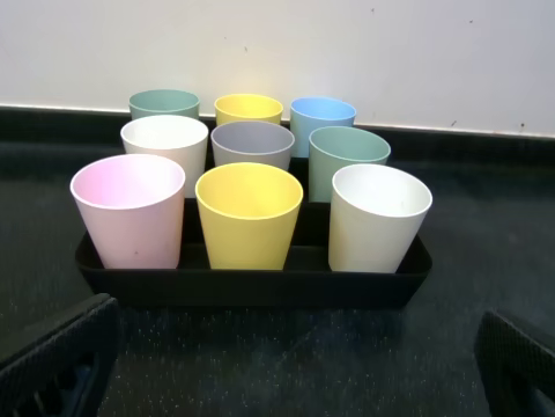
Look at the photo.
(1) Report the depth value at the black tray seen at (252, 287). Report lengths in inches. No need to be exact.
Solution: 11
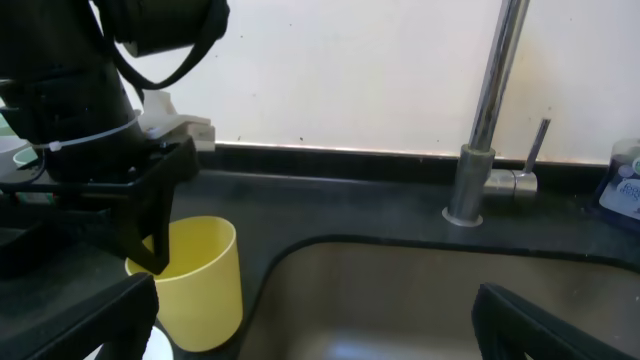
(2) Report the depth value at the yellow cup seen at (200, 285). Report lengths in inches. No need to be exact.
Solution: 8
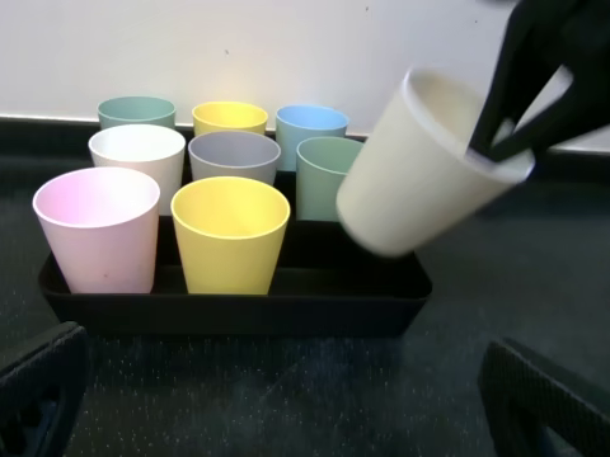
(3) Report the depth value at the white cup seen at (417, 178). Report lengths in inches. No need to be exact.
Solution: 8
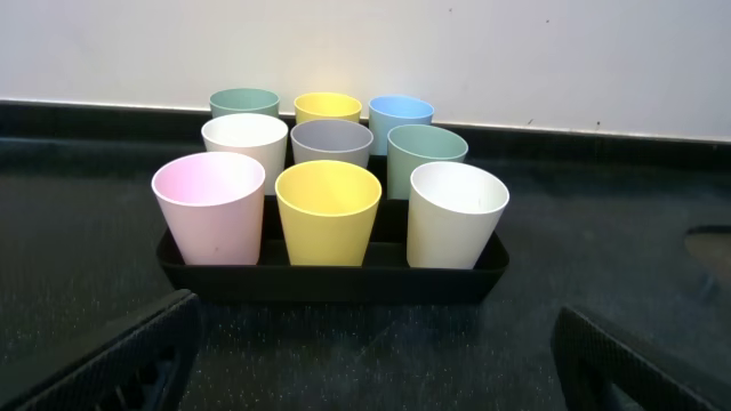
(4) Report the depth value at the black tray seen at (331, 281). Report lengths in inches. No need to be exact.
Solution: 10
